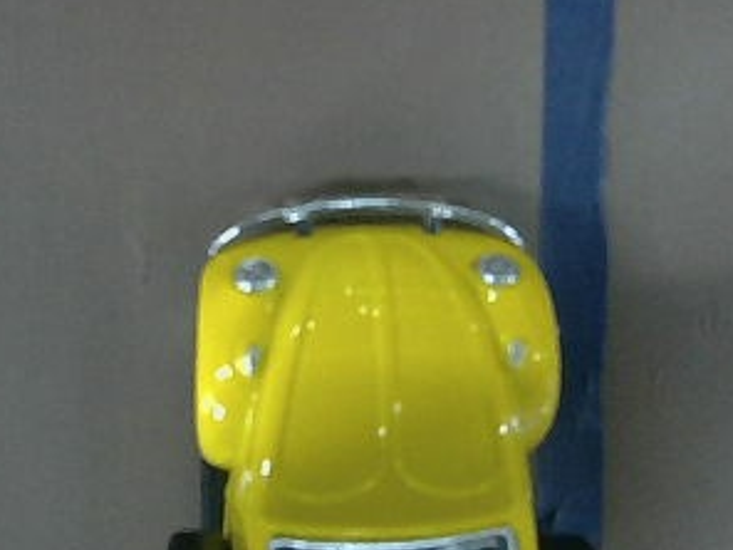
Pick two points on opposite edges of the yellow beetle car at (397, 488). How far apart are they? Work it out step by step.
Real size ≈ 3.7 cm
Edges: (224, 488), (531, 488)
Size in the image = 531 - 224 = 307 px
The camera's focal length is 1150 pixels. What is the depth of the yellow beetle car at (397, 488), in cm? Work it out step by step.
Distance = focal length * real size / size in the image = 1150 * 3.7 / 307 = 13.9 cm
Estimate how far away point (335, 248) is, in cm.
14.4
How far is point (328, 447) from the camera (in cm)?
13.7
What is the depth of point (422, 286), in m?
0.142
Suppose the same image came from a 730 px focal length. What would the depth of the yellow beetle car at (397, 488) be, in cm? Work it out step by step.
Distance = focal length * real size / size in the image = 730 * 3.7 / 307 = 8.8 cm
